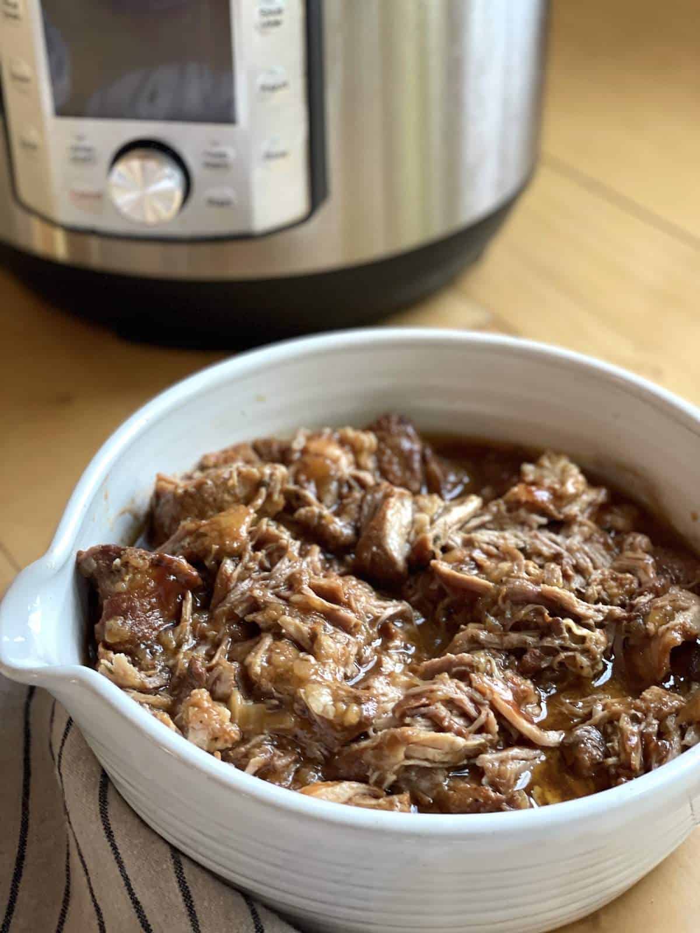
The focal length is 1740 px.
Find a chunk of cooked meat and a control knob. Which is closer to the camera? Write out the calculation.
Chunk of cooked meat: pixel (402, 754), depth ≈ 60.6 cm
Control knob: pixel (147, 184), depth ≈ 78.6 cm
Comparison: 60.6 < 78.6
Closer: chunk of cooked meat
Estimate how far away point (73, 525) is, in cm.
66.5
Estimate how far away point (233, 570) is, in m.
0.673
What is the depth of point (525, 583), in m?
0.663
